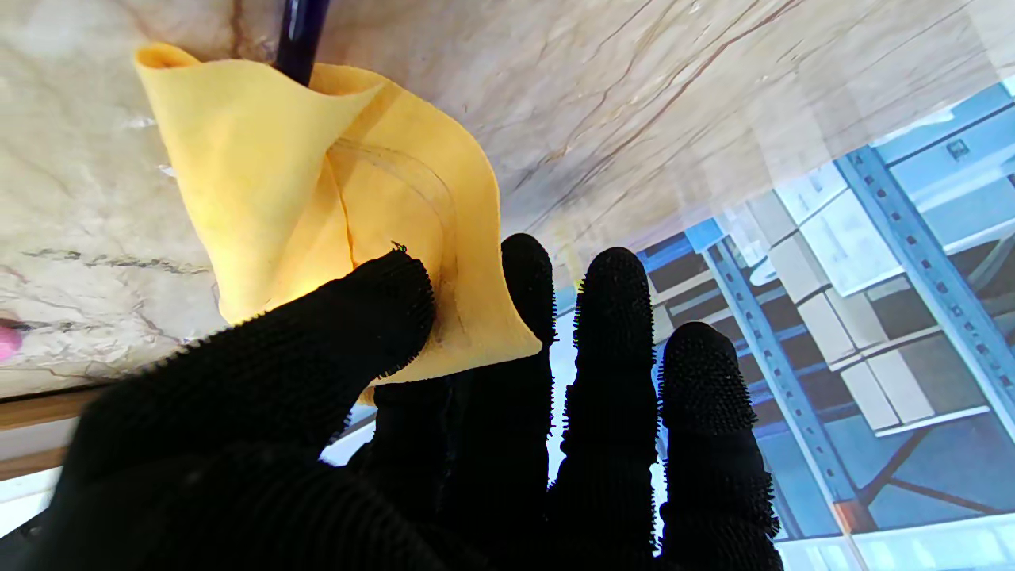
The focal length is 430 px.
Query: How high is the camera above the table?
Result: It's 6.9 cm up.
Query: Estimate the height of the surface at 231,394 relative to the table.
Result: Its height is 5.8 cm.
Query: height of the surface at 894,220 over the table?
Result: It's 5.1 cm up.
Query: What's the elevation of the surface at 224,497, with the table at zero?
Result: It's 7.1 cm up.
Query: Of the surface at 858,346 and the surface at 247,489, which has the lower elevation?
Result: It's the surface at 247,489.
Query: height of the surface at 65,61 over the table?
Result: Its height is 0.0 cm.
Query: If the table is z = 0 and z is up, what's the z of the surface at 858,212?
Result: Its height is 3.8 cm.
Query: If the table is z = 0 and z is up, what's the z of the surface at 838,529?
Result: Its height is 22.6 cm.
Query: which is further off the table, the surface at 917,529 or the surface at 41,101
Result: The surface at 917,529 is higher.
